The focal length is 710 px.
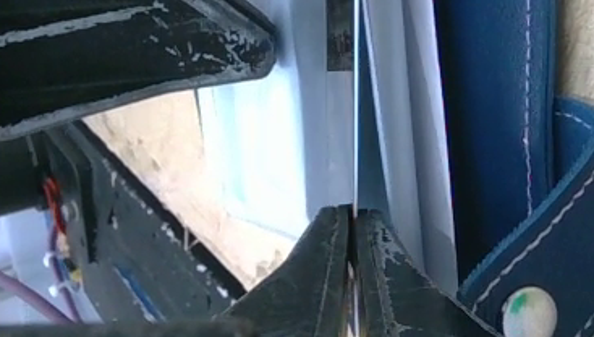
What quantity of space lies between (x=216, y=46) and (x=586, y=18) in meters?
0.096

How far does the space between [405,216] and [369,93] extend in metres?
0.026

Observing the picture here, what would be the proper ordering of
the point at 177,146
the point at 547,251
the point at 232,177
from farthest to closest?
the point at 177,146, the point at 232,177, the point at 547,251

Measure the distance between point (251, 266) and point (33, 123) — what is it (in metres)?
0.119

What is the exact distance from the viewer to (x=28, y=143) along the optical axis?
0.487 meters

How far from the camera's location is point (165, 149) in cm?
32.5

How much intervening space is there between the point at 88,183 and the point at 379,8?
1.083 ft

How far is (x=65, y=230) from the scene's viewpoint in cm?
49.5

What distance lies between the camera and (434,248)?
0.474ft

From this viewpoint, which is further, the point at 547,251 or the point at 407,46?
the point at 407,46

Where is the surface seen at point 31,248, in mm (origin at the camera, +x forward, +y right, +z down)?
(657, -234, 70)

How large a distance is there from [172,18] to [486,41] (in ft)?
0.264

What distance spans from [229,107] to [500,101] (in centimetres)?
10.4

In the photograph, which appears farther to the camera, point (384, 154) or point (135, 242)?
point (135, 242)

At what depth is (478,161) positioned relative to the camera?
141 mm

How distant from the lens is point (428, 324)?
0.272 feet

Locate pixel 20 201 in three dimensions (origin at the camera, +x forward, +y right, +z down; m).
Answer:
(0.491, -0.184, 0.021)

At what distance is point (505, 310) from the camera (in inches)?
4.11

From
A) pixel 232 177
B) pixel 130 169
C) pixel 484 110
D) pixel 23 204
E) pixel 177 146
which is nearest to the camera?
pixel 484 110

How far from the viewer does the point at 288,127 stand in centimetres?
19.0

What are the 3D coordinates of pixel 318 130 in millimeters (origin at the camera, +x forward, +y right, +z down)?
(180, 6, -10)

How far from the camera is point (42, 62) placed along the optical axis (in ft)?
0.569

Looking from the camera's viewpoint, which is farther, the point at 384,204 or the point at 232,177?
the point at 232,177
